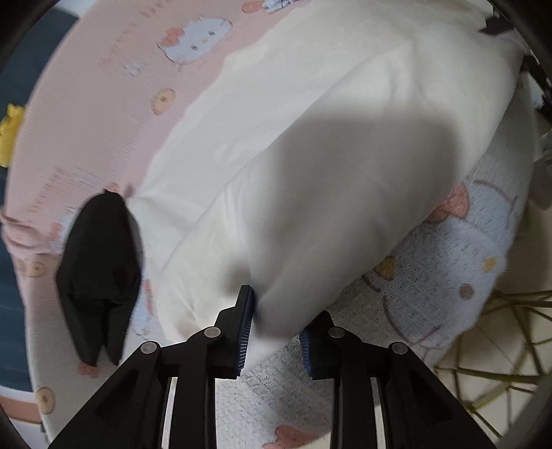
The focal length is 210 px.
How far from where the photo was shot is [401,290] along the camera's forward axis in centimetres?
11.7

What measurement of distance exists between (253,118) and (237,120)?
0.026m

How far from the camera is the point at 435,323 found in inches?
3.90

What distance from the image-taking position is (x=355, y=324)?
12.6 centimetres

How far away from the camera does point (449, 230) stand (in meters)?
0.107

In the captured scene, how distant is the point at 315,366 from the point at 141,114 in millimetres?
552

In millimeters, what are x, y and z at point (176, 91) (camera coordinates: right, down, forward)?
(-210, -303, 342)

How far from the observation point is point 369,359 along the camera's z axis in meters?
0.061

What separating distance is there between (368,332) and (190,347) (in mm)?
112

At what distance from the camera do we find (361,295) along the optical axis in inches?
5.10

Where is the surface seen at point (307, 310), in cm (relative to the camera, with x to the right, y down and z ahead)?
(1.5, 3.5, 9.0)

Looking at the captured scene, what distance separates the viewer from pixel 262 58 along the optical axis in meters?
0.217

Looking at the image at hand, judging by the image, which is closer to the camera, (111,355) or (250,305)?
(250,305)

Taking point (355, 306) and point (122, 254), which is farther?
point (122, 254)

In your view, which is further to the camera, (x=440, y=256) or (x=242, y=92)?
(x=242, y=92)

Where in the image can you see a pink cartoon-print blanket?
[104, 114]

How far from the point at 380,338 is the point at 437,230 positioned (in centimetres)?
8.2

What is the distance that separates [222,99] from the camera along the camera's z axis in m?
0.241
